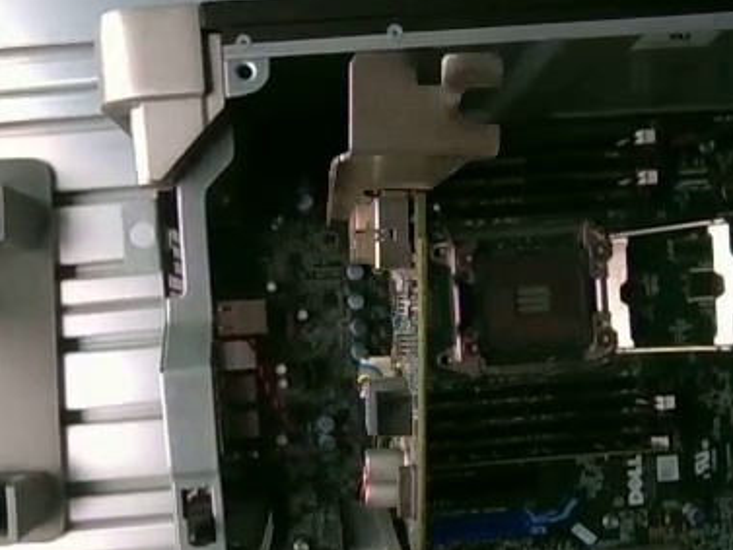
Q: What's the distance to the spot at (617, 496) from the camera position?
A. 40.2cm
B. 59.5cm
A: A.
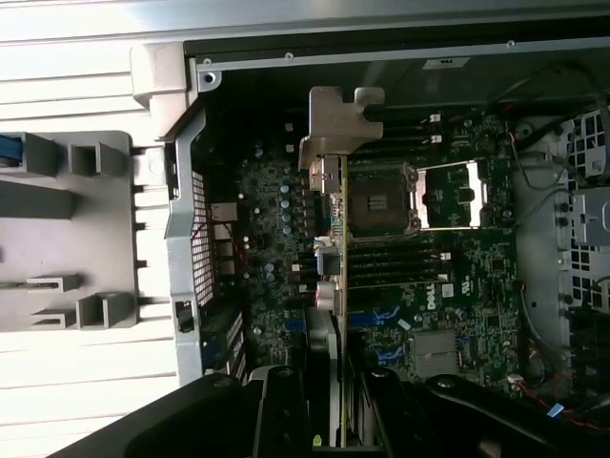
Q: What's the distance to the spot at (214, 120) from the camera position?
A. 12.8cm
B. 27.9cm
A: B.
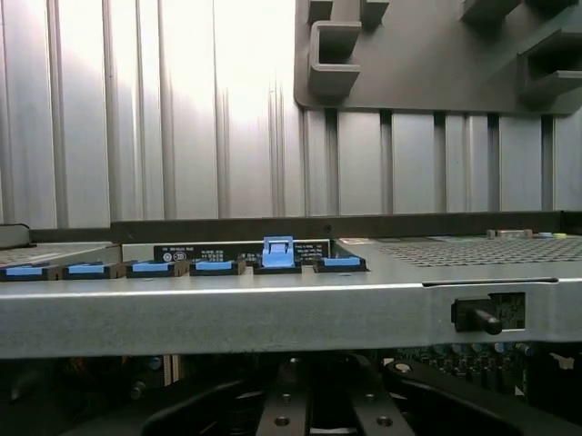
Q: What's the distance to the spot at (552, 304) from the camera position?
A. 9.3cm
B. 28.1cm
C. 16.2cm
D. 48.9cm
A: A.
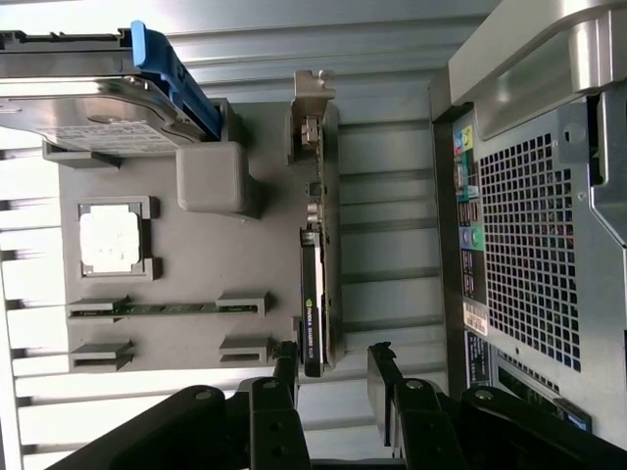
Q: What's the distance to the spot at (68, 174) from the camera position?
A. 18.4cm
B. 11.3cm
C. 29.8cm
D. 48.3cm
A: C.
